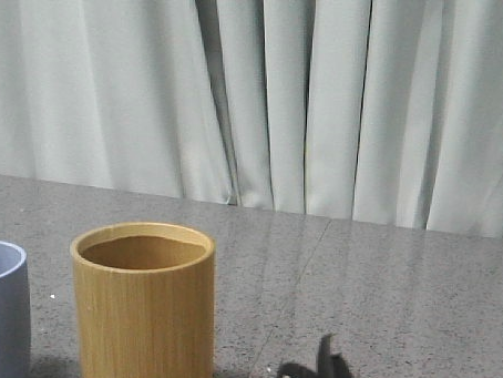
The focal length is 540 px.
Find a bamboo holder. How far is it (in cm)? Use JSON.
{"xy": [143, 274], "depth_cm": 29.0}
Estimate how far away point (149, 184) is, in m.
0.854
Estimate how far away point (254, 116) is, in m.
0.773
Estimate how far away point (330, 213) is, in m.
0.808
